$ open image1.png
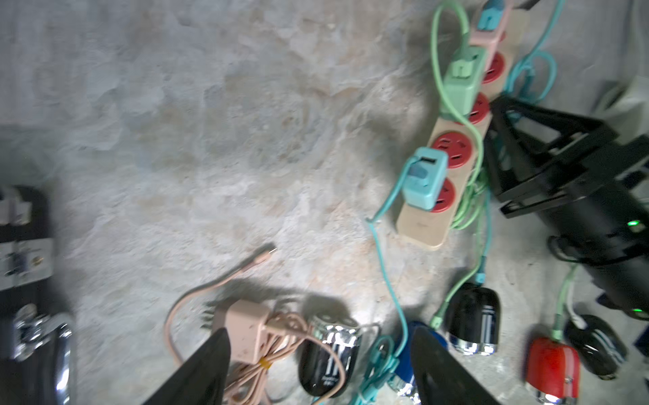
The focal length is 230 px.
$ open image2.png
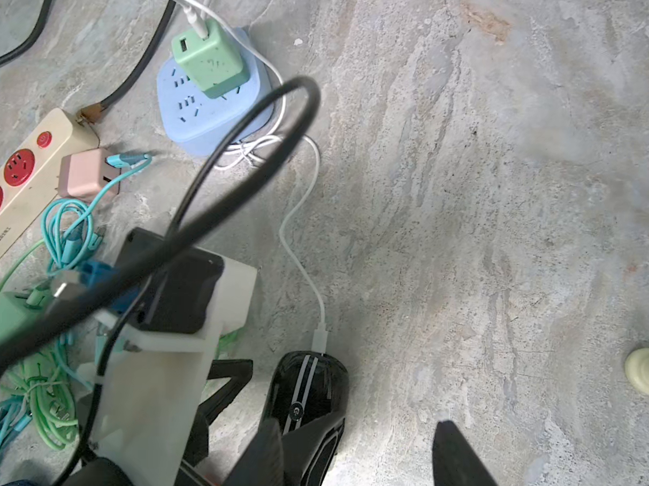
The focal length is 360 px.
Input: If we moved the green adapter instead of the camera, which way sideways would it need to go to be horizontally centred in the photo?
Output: right
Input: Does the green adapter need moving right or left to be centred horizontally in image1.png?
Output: left
